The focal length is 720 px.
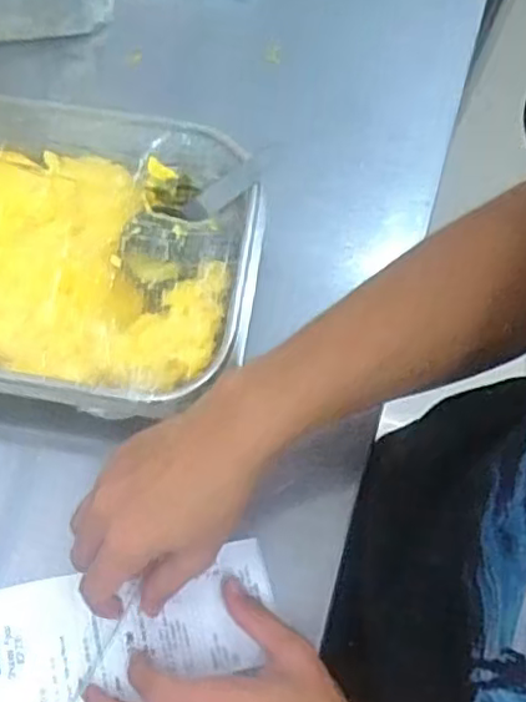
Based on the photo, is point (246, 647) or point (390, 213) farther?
point (390, 213)

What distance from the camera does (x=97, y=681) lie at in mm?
408

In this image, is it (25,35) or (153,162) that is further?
(25,35)

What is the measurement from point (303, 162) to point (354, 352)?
0.947 meters

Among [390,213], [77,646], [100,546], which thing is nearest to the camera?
[100,546]

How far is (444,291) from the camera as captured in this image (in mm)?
395

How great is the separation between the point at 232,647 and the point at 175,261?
0.822 ft

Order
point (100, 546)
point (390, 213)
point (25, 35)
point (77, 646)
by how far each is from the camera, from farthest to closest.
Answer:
point (390, 213)
point (25, 35)
point (77, 646)
point (100, 546)

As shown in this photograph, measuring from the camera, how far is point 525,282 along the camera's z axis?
388 millimetres

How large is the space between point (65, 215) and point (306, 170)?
2.707 ft

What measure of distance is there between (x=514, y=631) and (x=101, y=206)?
37.3 centimetres

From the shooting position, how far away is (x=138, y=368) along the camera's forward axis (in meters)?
0.448

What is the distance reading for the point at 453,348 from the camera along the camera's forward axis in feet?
1.292

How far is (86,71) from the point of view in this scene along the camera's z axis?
26.91 inches

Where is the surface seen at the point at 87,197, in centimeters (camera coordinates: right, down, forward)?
(-12.3, -10.4, 51.6)

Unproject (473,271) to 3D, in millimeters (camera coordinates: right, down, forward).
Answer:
(107, -39, 395)

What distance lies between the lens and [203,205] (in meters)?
0.506

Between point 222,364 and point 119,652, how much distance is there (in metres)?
0.190

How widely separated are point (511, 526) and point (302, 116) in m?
0.998

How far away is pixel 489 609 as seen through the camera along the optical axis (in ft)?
1.063

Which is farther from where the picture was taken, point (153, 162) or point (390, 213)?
point (390, 213)

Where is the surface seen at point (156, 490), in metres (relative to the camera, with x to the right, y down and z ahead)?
(-0.055, 0.071, 0.359)

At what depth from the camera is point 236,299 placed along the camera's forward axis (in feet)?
1.567
